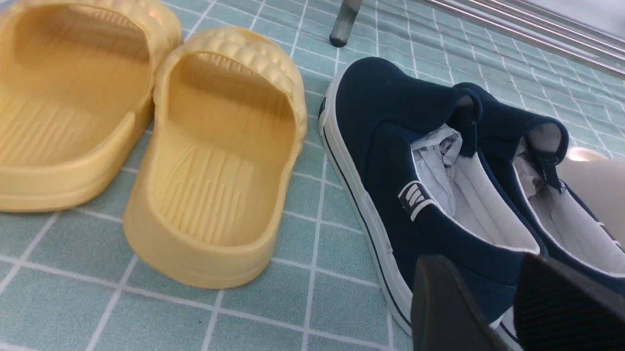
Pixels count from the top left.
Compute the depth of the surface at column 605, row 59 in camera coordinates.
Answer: 30.3 inches.
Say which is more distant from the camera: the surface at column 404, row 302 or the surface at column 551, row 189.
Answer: The surface at column 551, row 189.
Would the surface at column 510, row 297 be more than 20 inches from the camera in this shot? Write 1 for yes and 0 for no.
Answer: 0
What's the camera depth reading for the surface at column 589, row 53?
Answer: 30.1 inches.
